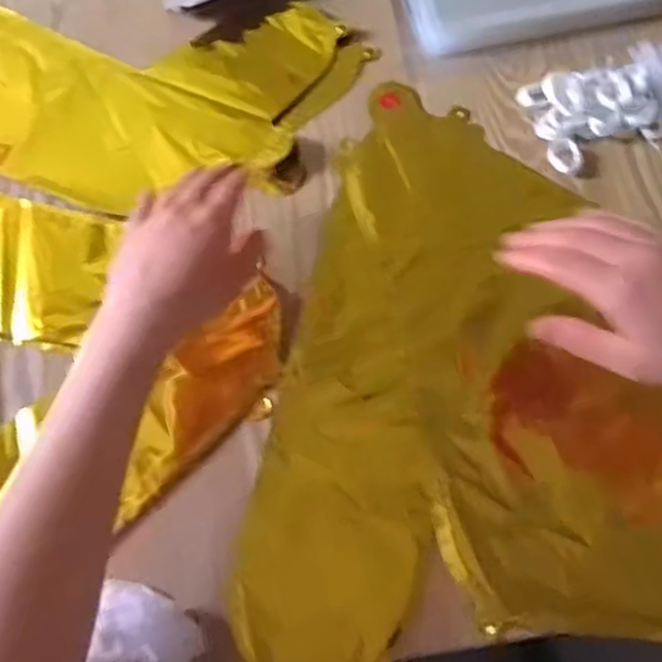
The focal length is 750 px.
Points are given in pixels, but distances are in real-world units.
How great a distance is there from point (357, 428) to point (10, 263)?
280 mm

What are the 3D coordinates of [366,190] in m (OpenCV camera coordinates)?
(0.027, -0.106, 0.557)

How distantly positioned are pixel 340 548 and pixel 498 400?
5.13 inches

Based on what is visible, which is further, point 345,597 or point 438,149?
point 438,149

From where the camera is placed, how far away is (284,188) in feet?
1.842

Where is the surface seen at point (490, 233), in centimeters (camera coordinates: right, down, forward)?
(11.6, -7.1, 53.0)

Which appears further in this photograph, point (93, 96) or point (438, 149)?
point (93, 96)

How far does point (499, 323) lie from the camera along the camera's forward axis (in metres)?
0.500

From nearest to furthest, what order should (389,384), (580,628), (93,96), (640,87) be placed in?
(580,628), (389,384), (640,87), (93,96)

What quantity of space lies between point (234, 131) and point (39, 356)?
216 mm

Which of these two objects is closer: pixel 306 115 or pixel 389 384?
pixel 389 384

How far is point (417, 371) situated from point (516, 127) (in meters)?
0.215

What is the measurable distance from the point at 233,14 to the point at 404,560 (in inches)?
18.55

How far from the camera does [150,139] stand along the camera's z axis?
593mm

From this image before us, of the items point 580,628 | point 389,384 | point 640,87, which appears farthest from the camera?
point 640,87

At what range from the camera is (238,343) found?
52.0 cm

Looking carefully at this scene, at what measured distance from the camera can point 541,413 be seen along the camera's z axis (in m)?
0.473

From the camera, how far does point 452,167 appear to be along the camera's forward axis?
0.557 meters

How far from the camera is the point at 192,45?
634mm

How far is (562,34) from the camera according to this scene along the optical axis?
60.5 centimetres

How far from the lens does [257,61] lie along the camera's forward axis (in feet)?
1.998

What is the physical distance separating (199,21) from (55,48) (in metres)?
0.127

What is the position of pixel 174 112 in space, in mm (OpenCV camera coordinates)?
(-126, -178, 602)
